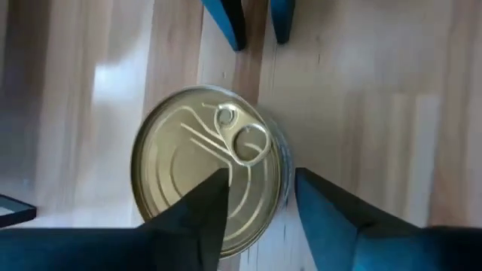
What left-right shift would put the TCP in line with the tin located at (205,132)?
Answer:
Left by 0.028 meters
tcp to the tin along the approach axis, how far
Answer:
0.017 meters
